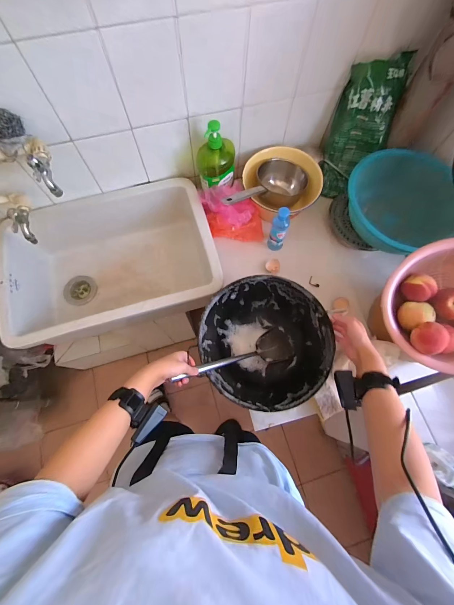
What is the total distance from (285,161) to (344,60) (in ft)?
0.849

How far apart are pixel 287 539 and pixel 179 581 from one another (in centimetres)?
12.4

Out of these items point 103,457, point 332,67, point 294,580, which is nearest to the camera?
point 294,580

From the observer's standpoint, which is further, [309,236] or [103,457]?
[309,236]

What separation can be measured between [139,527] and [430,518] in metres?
0.312

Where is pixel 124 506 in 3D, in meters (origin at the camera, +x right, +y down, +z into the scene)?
(-0.109, 0.219, 0.284)

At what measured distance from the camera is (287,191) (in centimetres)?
87.1

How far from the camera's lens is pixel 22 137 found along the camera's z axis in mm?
583

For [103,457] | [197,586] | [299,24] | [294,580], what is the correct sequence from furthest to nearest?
[299,24]
[103,457]
[294,580]
[197,586]

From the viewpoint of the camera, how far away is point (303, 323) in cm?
71.4

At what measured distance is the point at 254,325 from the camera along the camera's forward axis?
761 mm

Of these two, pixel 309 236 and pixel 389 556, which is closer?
pixel 389 556

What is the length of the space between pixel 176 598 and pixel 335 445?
1.257 metres

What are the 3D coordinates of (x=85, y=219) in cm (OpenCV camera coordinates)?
(-45.7, -26.7, 85.9)

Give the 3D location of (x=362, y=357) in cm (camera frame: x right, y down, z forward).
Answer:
(27.2, 11.0, 53.5)

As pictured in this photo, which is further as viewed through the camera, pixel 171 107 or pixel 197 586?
pixel 171 107

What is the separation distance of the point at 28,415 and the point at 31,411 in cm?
2.0

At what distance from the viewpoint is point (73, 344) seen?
46.11 inches

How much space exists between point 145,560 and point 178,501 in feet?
0.261

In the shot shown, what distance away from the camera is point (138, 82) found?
585mm

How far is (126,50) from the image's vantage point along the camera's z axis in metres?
0.524

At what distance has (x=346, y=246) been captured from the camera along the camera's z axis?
0.834 m

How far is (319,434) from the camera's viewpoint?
1.273 metres
